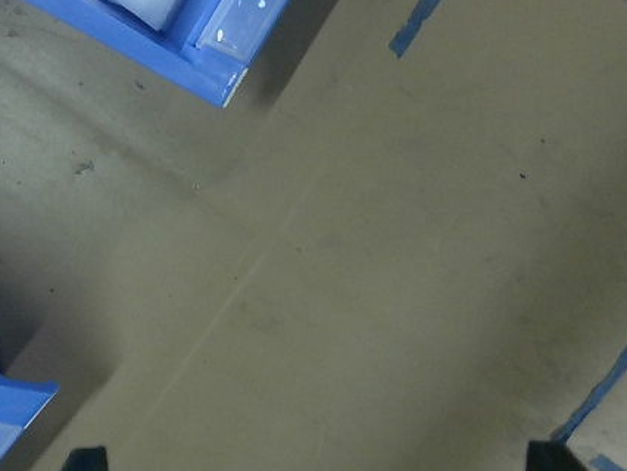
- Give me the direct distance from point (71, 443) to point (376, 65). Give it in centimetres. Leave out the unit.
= 31.8
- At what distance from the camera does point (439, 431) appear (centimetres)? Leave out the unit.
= 46.5
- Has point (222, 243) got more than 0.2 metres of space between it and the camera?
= Yes.
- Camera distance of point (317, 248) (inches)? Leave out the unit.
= 17.1
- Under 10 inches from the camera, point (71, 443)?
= No.
